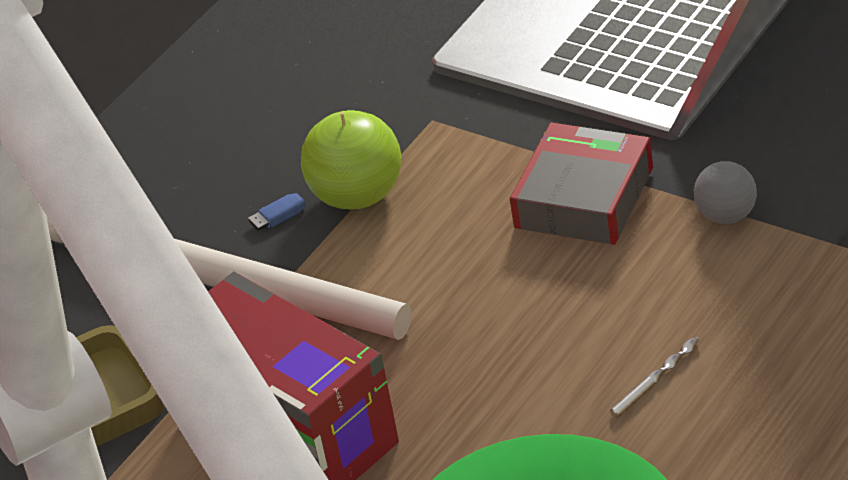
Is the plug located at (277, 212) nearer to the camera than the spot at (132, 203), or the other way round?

The spot at (132, 203)

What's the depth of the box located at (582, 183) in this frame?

1.92 m

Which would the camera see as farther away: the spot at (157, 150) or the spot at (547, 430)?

The spot at (157, 150)

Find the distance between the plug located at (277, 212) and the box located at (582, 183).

0.22 m

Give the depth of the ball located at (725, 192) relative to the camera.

1.88 m

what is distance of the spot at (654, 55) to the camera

2.04 m

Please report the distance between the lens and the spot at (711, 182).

1.88 m

